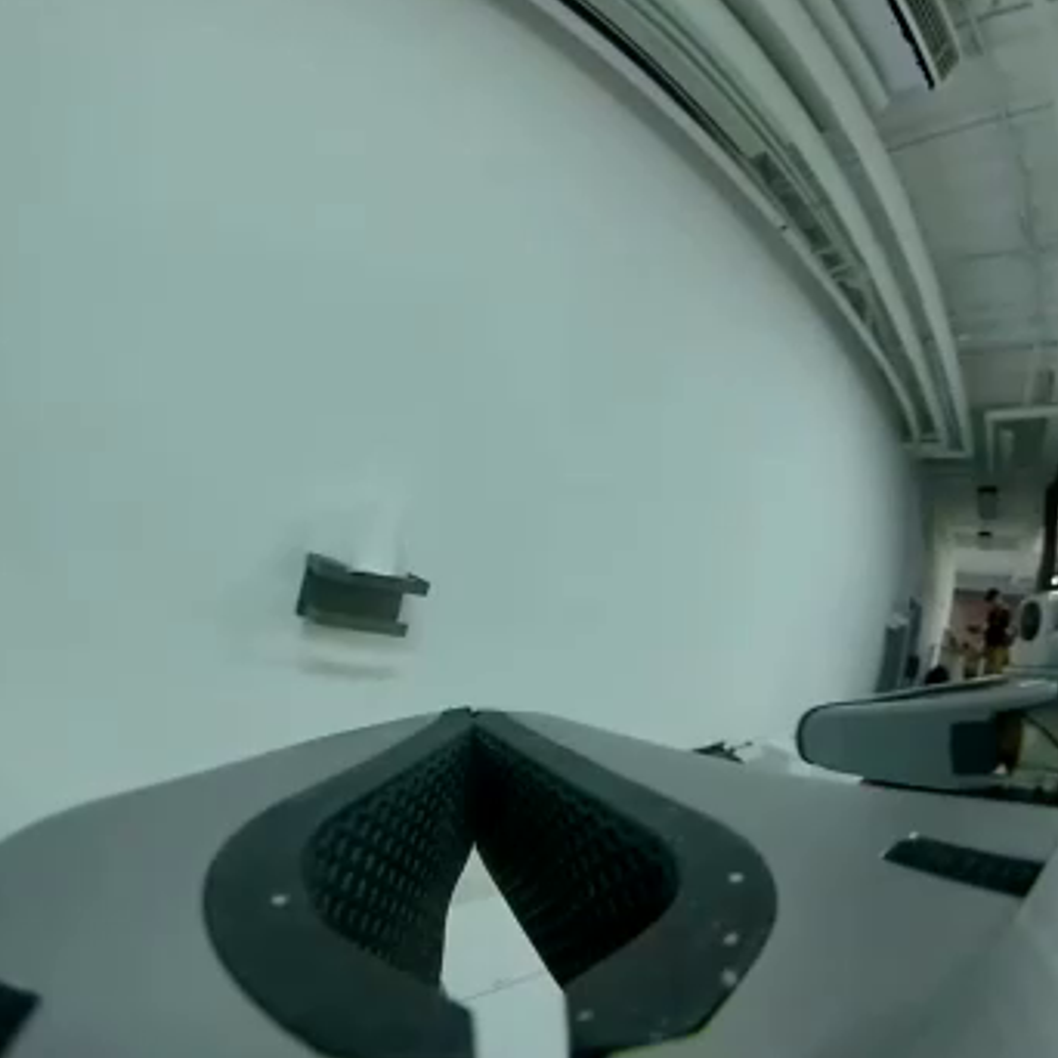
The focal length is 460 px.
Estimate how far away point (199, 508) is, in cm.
61.0
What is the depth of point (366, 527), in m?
0.741
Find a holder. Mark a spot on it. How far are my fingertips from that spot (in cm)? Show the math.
Where the fingertips would meet: pixel (499, 711), depth ≈ 11.0 cm
Holder: pixel (363, 598), depth ≈ 71.3 cm
Forward = object depth − fingertip depth = 71.3 − 11.0 = 60.3 cm
Right of the fingertips ≈ -17.1 cm
Down from the fingertips ≈ 10.6 cm
Distance = √(forward² + right² + down²) = √(60.3² + (-17.1)² + 10.6²) = 63.6 cm
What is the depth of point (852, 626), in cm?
216.2
